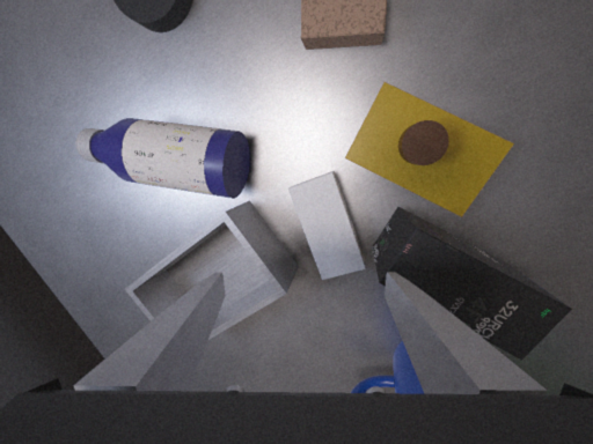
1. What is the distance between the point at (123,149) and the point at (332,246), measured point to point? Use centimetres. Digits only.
18.5
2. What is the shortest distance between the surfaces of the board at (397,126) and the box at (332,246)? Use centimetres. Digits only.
1.4
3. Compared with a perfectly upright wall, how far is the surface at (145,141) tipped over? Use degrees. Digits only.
66
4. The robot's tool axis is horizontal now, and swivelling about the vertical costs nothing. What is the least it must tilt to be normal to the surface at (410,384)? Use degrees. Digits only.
2
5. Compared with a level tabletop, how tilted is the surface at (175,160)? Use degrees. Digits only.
1
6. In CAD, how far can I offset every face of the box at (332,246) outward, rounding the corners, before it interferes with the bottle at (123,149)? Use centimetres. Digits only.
4.3
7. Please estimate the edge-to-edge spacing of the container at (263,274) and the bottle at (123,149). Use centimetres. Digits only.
0.6
